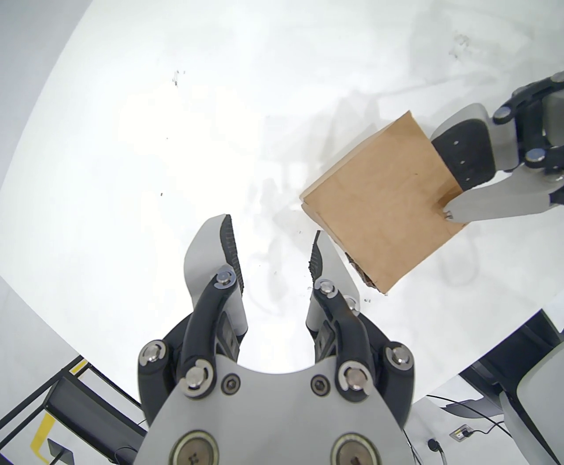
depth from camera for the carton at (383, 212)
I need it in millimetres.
128 millimetres
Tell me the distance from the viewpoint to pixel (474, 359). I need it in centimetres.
23 centimetres
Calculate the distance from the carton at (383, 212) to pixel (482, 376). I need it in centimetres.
92 centimetres
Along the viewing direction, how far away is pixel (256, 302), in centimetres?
25 centimetres
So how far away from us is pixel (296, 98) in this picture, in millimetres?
194 millimetres
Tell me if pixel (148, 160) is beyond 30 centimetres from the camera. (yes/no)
no
